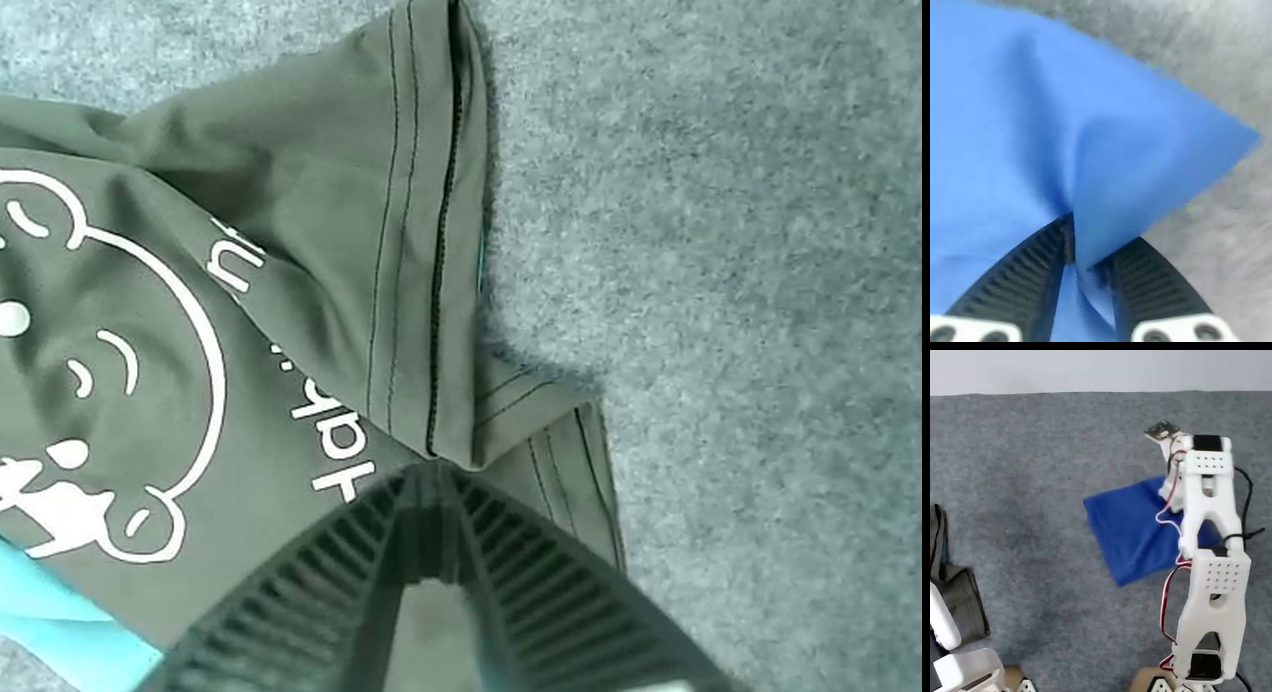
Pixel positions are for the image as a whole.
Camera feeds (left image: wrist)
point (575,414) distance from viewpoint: 9.5 inches
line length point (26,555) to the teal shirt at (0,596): 0.7 inches
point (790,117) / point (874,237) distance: 1.8 inches
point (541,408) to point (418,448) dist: 1.6 inches
